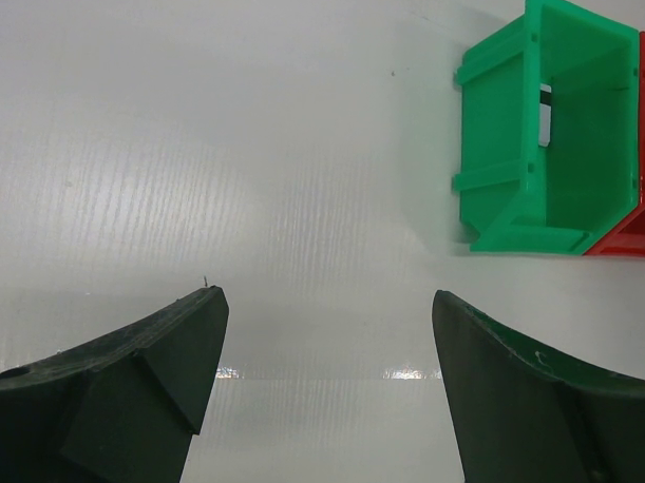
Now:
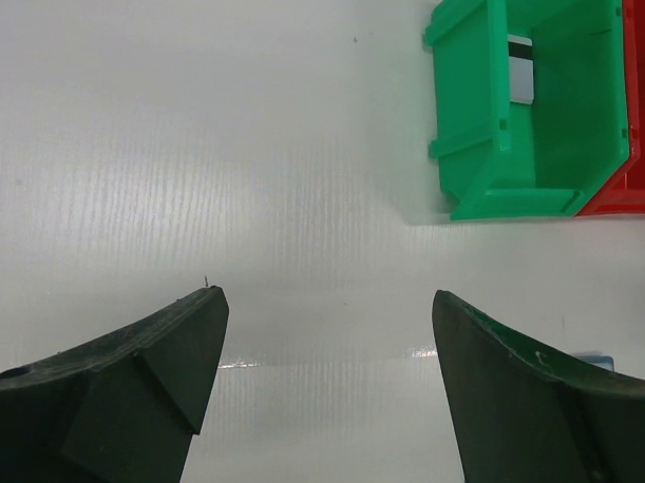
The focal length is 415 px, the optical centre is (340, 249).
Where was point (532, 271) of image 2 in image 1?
[538, 304]
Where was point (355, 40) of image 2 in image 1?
[392, 74]
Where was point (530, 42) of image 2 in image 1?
[550, 89]
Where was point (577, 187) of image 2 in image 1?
[587, 228]
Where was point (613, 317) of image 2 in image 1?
[609, 354]
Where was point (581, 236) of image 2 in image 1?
[584, 274]
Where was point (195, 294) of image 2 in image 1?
on the gripper
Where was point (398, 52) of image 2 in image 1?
[430, 88]
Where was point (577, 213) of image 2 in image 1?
[585, 252]
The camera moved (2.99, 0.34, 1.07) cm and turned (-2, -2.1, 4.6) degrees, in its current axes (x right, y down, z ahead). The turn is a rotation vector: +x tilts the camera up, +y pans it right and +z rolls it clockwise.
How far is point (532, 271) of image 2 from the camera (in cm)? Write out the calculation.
In image 1: (538, 304)
Lens distortion: small
Corrected for the turn = (538, 304) rotated by (2, 2.1, -4.6) degrees = (560, 273)
Shift in x = 560 − 532 = 28 px
Pixels from centre = 560 − 340 = 220 px
Depth = (focal length × move right − pixels from centre × move ahead) / shift = (415 × 2.99 − 220 × 1.07) / 28 = (1240.85 − 235.4) / 28 = 1005.45 / 28 = 35.9 cm
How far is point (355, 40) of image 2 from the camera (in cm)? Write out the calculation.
In image 1: (392, 74)
Lens distortion: small
Corrected for the turn = (392, 74) rotated by (2, 2.1, -4.6) degrees = (393, 51)
Shift in x = 393 − 355 = 38 px
Pixels from centre = 393 − 340 = 53 px
Depth = (focal length × move right − pixels from centre × move ahead) / shift = (415 × 2.99 − 53 × 1.07) / 38 = (1240.85 − 56.71) / 38 = 1184.14 / 38 = 31.2 cm
